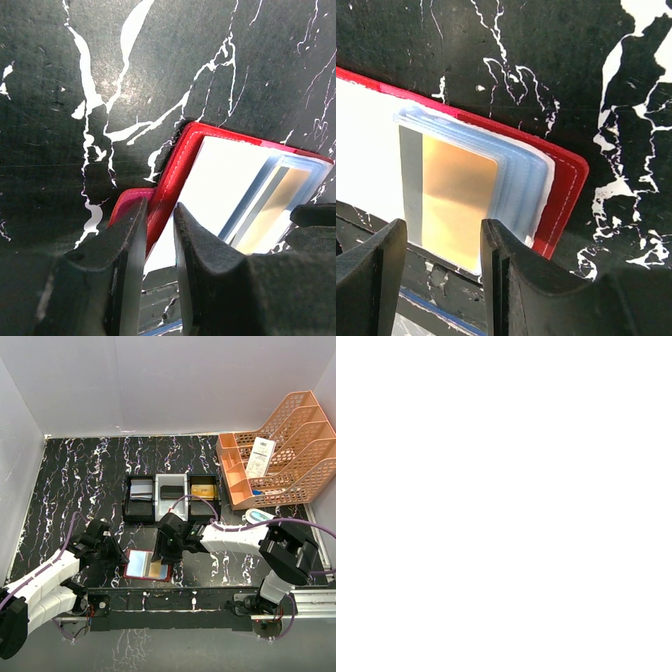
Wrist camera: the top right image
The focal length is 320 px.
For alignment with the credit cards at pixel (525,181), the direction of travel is right.
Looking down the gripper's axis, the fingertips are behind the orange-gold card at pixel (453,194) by 2cm.
